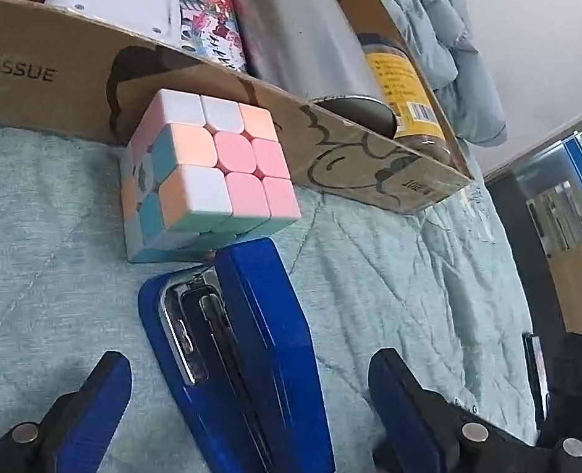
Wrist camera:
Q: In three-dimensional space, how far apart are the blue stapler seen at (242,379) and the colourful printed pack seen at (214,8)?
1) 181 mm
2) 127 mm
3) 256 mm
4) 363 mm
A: 3)
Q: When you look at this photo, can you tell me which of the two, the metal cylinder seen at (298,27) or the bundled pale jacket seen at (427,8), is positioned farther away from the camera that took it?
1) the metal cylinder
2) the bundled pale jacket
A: 2)
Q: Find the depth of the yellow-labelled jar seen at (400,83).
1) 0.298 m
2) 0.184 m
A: 1)
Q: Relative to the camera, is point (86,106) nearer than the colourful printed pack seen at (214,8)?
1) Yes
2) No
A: 1)
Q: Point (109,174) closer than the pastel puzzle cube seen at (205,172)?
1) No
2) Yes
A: 1)
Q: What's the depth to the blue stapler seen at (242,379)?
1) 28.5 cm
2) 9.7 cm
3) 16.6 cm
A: 3)
